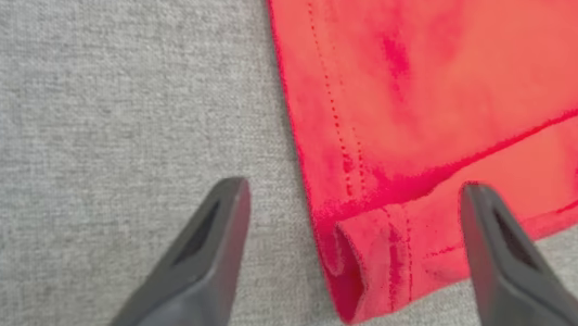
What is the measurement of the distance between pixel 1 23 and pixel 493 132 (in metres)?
0.14

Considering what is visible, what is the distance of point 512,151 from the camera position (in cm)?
15.8

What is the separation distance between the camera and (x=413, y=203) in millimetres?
139

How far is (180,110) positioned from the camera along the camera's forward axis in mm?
133

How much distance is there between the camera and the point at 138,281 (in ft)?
0.40

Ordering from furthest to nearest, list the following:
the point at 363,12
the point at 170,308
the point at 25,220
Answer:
1. the point at 363,12
2. the point at 25,220
3. the point at 170,308

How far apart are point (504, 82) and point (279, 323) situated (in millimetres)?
105

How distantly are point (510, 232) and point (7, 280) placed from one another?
0.329 ft

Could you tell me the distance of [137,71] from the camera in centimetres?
13.0

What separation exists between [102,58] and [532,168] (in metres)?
0.12

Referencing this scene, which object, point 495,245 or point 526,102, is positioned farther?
point 526,102

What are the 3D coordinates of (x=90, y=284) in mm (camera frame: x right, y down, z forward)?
(-43, 27, 120)

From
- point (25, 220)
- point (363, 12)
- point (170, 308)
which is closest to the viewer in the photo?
point (170, 308)

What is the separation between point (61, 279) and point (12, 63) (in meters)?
0.05

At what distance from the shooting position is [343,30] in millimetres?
149

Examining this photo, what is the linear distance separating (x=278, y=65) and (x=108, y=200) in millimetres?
55

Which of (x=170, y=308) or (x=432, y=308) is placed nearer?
(x=170, y=308)

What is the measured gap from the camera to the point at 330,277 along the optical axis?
0.14 metres

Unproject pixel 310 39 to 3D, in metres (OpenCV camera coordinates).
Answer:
(0.006, -0.034, 0.146)

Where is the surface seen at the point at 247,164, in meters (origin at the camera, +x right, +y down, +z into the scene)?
(-0.010, 0.000, 0.137)

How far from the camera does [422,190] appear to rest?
0.490ft

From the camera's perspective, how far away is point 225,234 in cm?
9.1
